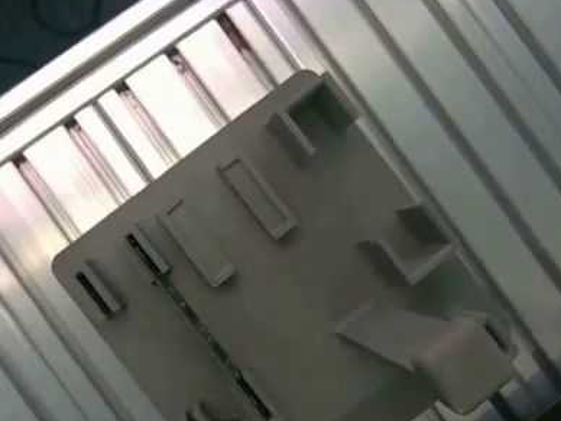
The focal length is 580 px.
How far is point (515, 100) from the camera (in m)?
0.37
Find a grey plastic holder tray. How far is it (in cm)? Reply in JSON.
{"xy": [273, 282], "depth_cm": 35.4}
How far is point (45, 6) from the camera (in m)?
1.19
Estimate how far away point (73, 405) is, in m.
0.36
